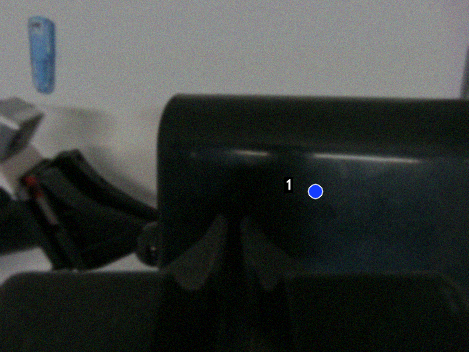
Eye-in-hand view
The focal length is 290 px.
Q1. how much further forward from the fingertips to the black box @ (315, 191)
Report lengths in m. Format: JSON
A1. {"result_m": 0.007}

